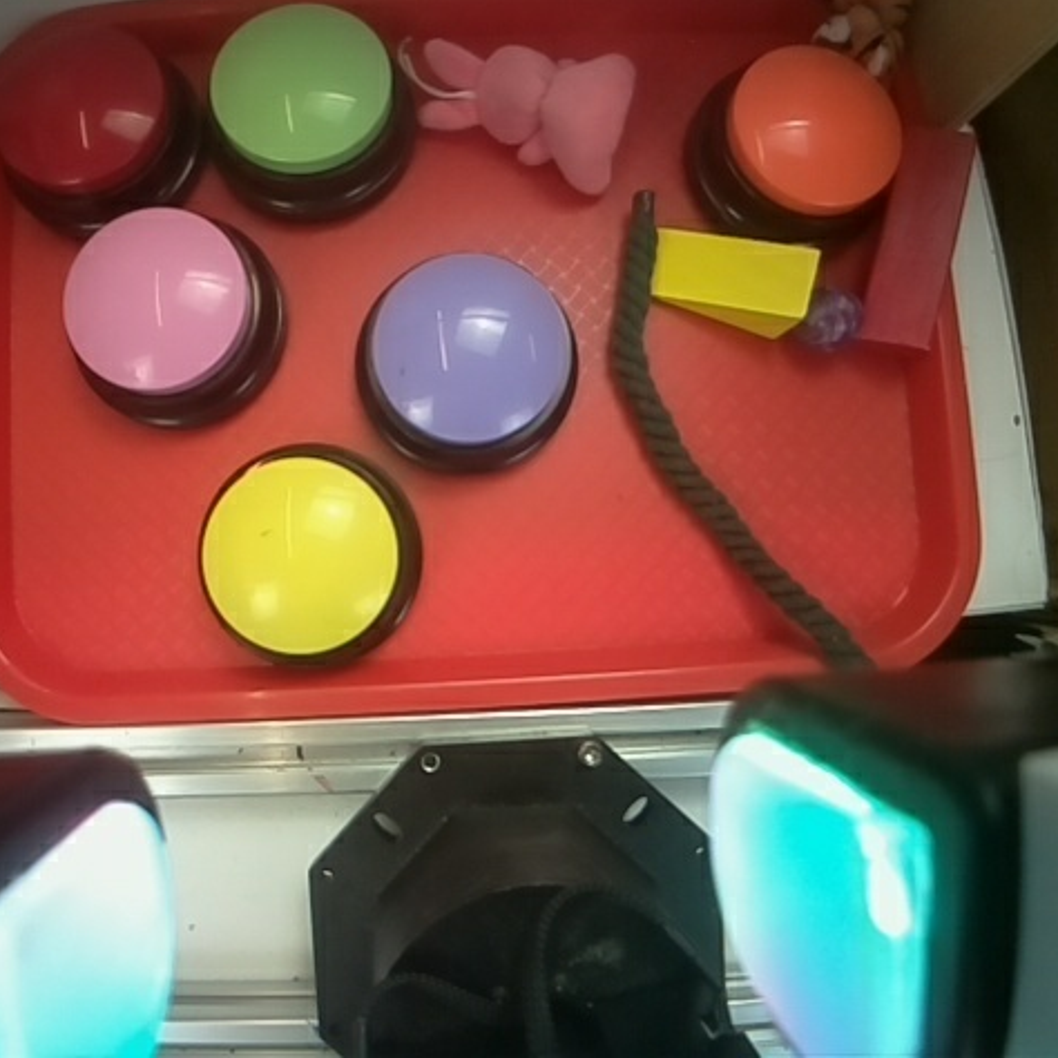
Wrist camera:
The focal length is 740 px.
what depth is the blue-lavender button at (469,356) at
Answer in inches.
10.6 in.
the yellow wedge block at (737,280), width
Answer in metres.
0.035 m.
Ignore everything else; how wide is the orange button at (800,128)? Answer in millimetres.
70 mm.
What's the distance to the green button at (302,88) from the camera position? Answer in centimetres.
27.6 cm.
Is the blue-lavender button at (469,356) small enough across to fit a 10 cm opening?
Yes.
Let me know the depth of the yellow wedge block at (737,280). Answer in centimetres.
29.2 cm.
